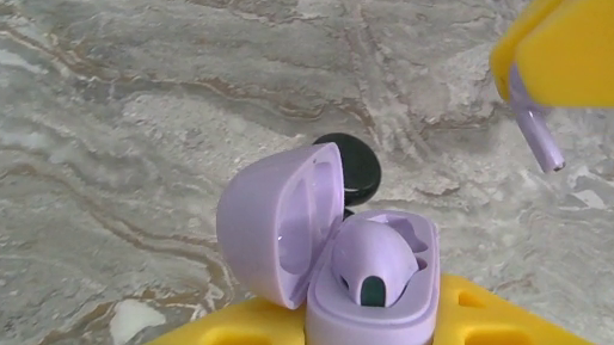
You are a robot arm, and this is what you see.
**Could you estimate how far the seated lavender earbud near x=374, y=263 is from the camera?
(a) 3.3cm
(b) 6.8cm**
(b)

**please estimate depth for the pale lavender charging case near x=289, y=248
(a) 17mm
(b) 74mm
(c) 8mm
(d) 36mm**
(b)

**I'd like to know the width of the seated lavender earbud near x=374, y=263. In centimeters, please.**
1.3cm

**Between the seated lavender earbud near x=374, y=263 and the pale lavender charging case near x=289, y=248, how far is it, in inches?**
0.6in

